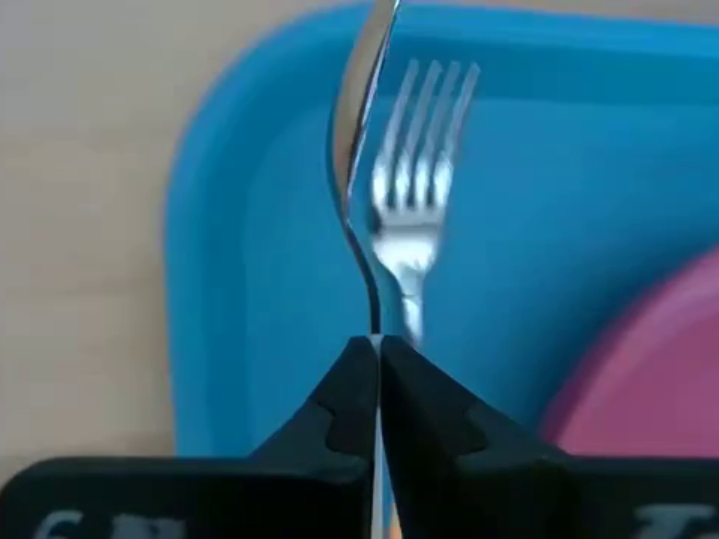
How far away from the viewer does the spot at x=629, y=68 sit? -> 7.0 inches
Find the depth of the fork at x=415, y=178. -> 6.7 inches
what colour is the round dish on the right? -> Pink
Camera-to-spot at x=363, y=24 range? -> 5.5 inches
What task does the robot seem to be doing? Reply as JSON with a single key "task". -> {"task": "handling metal cutlery at a tray, either picking it up or placing it"}
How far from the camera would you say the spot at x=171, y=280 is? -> 5.3 inches
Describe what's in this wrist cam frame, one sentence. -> A black gripper is over a blue tray with a fork lying on it, a spoon-like metal utensil at the fingertips, and part of a round pink dish at the right edge.
